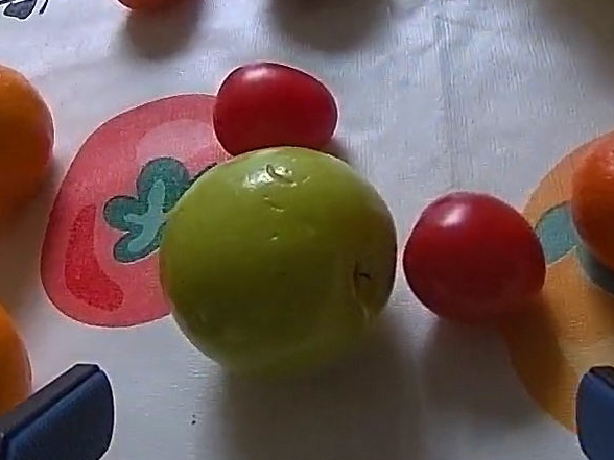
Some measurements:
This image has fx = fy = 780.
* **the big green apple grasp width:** 0.055m
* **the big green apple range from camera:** 0.164m
